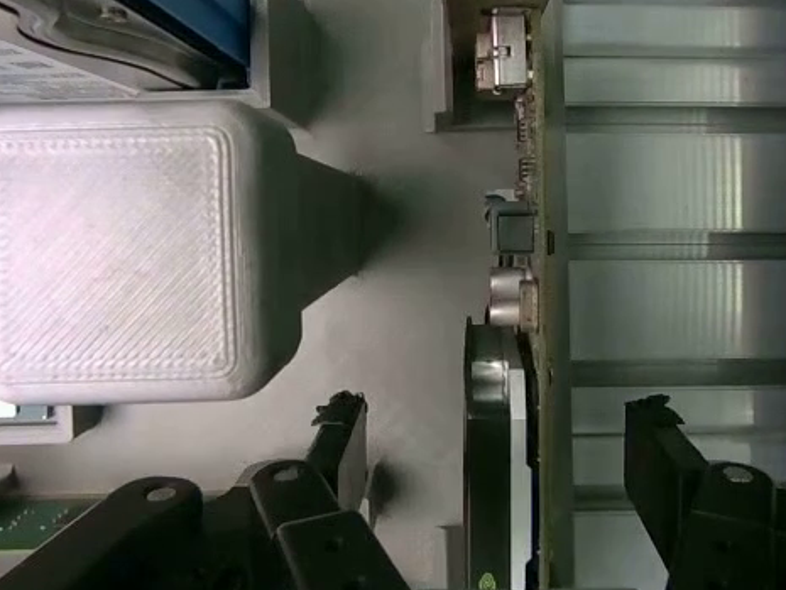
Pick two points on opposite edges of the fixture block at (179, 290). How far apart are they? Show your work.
Actual size ≈ 2.8 cm
Opposite edges: (174, 102), (183, 401)
Apparent size = √((183 - 174)² + (401 - 102)²) = 299 px
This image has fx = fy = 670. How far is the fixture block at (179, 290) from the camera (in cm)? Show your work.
Depth = focal length · actual size / apparent size = 670 · 2.8 / 299 = 6.3 cm
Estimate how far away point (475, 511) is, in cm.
12.9
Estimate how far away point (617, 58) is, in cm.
21.0
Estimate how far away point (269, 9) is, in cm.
16.6
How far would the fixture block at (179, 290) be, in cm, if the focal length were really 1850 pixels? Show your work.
Depth = focal length · actual size / apparent size = 1850 · 2.8 / 299 = 17.3 cm
